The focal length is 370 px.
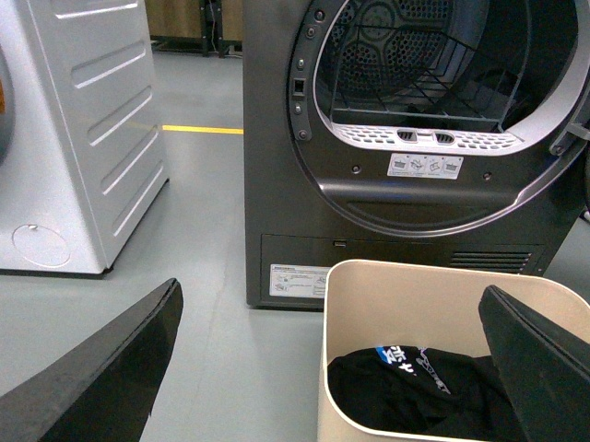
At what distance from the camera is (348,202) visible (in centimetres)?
61.7

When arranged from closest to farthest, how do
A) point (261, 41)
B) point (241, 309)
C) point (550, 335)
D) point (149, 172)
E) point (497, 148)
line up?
point (550, 335)
point (261, 41)
point (497, 148)
point (241, 309)
point (149, 172)

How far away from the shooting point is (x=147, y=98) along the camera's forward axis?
3.285 ft

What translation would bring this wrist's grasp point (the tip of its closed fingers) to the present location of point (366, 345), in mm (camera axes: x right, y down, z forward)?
(115, 185, 534)

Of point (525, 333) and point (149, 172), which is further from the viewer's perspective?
point (149, 172)

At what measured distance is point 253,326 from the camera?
709 millimetres

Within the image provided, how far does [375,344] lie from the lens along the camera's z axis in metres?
0.635

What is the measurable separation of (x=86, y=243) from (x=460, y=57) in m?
0.968

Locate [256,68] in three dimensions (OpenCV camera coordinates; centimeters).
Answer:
(-5.2, -21.8, 50.5)

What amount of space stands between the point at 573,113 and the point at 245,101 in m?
0.493

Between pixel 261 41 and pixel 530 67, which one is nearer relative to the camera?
pixel 261 41

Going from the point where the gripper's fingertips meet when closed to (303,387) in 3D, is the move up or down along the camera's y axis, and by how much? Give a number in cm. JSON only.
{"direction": "down", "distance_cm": 24.3}

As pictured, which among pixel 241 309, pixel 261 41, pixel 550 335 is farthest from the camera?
pixel 241 309

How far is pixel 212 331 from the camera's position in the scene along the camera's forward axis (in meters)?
0.691

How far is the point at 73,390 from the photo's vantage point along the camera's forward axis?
0.061 meters

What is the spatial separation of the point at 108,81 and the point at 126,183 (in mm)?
240

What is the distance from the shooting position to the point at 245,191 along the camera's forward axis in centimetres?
60.3

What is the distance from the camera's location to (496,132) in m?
0.683

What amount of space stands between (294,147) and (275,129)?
4.0 centimetres

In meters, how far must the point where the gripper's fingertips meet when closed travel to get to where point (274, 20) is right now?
0.471

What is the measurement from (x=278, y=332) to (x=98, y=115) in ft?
1.880

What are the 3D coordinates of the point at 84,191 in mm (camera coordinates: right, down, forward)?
(-413, -68, 718)

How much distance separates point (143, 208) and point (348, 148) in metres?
0.681

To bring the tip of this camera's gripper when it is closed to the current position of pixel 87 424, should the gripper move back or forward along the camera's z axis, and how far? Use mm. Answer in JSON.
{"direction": "back", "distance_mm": 39}

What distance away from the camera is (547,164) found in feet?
1.980

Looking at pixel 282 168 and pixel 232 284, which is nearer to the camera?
pixel 282 168

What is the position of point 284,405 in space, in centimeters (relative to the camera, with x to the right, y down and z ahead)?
(-1.6, 28.1, 57.3)
